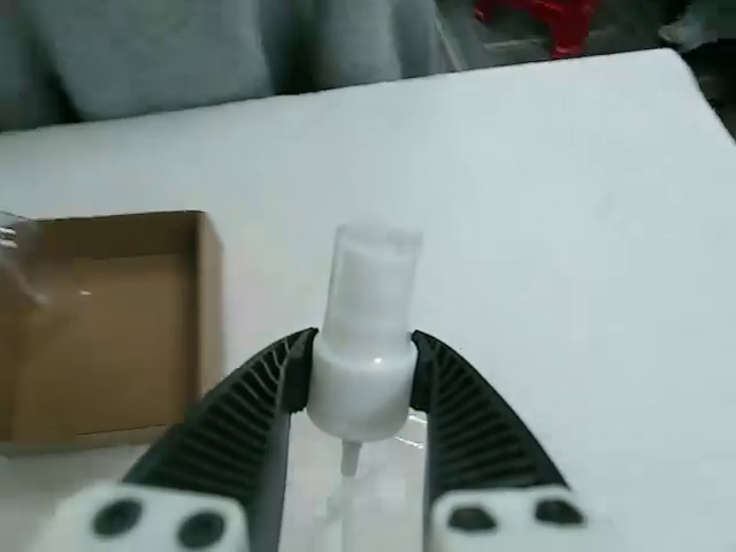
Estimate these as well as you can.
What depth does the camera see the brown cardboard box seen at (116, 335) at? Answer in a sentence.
The brown cardboard box seen at (116, 335) has a depth from the camera of 15.3 inches.

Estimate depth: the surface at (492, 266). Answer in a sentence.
The surface at (492, 266) appears at a camera distance of 17.5 inches.

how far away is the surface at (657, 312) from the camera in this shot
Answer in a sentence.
The estimated depth of the surface at (657, 312) from the camera is 17.0 inches.

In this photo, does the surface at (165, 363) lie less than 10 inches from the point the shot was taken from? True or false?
False

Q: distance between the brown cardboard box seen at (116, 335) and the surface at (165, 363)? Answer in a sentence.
A string stretched from the brown cardboard box seen at (116, 335) to the surface at (165, 363) would measure 1.8 inches.

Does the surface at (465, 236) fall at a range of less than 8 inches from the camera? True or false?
False

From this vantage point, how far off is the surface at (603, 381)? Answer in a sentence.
In this image, the depth of the surface at (603, 381) is roughly 15.8 inches.

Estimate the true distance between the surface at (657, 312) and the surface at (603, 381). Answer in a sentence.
A string stretched from the surface at (657, 312) to the surface at (603, 381) would measure 3.3 inches.

